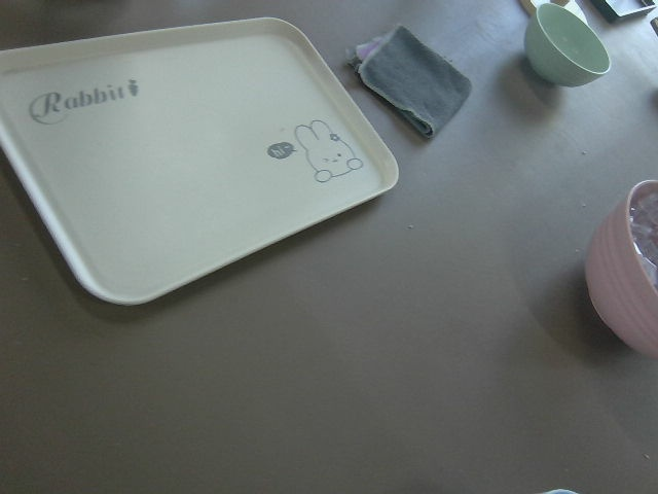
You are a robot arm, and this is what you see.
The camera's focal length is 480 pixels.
The spot at pixel (423,152) is more remote from the camera than the spot at pixel (518,416) by 102 mm.
The spot at pixel (249,19) is more remote from the camera than the spot at pixel (421,397) by 110 mm.
The spot at pixel (518,416) and the spot at pixel (249,19) sit about 466 mm from each other.
The straight-line distance between the spot at pixel (423,152) and the spot at pixel (506,266) is 149 mm.
